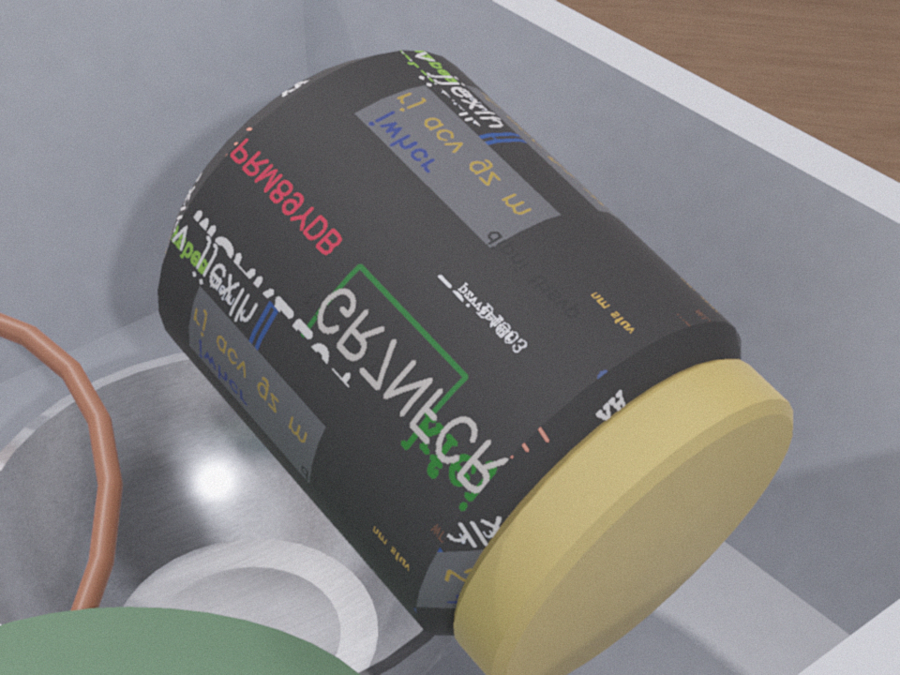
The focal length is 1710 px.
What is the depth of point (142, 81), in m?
0.473
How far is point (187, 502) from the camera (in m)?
0.435
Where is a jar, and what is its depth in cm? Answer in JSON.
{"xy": [468, 361], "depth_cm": 30.7}
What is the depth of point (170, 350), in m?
0.504
